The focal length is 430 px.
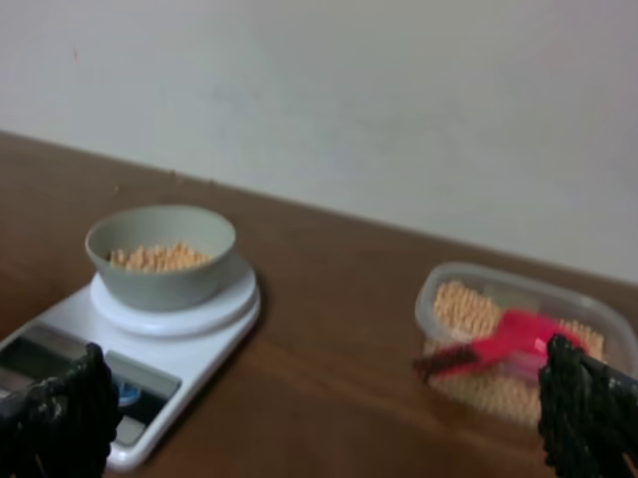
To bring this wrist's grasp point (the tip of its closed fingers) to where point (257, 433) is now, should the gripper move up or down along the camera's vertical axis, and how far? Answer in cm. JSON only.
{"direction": "down", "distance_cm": 10.1}

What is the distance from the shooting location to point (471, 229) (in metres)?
0.61

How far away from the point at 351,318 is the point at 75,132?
2.145 ft

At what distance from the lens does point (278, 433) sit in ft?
0.99

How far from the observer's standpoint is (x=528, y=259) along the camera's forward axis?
580 mm

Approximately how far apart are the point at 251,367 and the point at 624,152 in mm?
492

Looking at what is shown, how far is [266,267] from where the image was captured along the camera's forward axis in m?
0.50

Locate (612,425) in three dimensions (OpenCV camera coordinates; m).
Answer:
(0.047, 0.030, 0.068)

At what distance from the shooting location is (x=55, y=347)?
331mm

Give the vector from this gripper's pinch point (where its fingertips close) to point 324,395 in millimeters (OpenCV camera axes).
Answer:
(5, 88, 242)

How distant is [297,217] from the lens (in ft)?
2.07

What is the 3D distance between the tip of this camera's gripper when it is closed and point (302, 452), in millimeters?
224

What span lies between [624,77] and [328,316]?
427 mm

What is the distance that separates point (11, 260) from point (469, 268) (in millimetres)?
481

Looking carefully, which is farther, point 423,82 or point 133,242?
point 423,82

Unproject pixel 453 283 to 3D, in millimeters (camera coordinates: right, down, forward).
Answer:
(120, 40, 383)

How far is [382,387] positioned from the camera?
34.9cm

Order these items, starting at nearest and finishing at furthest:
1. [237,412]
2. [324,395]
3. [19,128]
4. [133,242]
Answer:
[237,412] → [324,395] → [133,242] → [19,128]

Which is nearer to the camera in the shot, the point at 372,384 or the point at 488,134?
the point at 372,384

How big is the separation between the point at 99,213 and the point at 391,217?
0.41 m

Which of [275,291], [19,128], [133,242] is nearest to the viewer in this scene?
[133,242]

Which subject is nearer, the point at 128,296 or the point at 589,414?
the point at 589,414

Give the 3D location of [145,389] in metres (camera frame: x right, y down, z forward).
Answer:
(-0.122, 0.106, 0.302)

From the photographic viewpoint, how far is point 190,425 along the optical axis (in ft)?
0.99

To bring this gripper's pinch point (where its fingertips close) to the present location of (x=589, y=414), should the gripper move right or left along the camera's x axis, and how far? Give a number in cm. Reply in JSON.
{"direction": "right", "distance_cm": 4.6}

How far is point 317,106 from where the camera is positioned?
610 millimetres

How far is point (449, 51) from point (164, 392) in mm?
489
